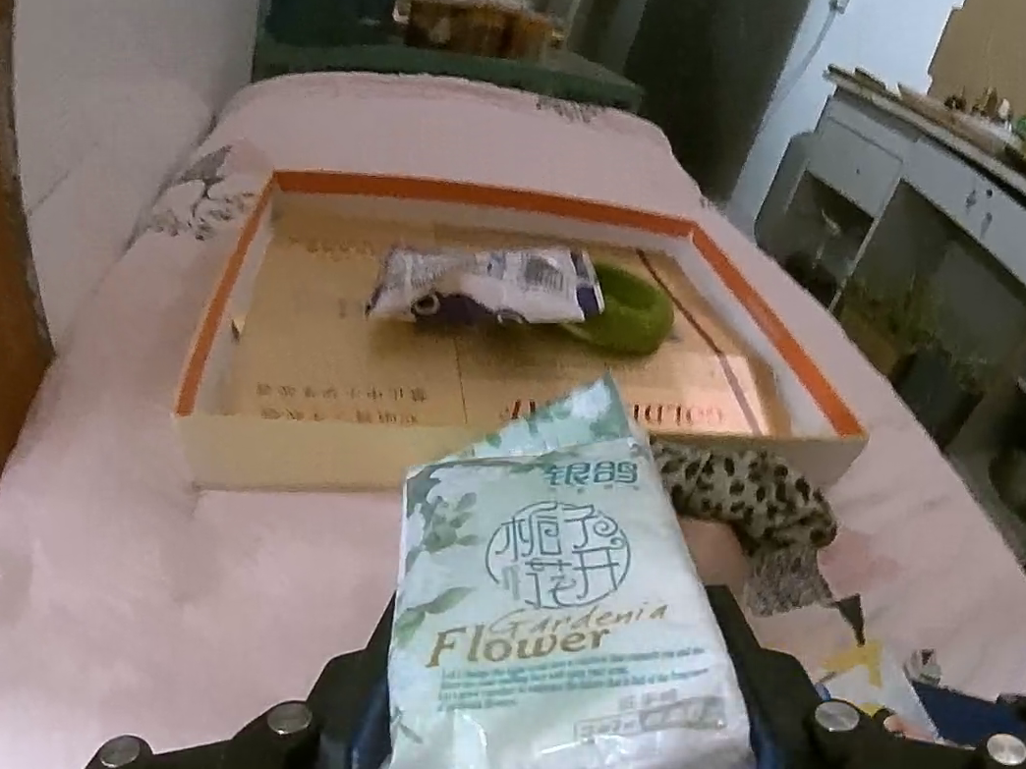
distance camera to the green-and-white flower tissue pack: 106 millimetres.
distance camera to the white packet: 265 millimetres.
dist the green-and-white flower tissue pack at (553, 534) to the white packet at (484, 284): 184 millimetres.
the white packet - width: 28 millimetres.
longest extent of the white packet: 103 millimetres.
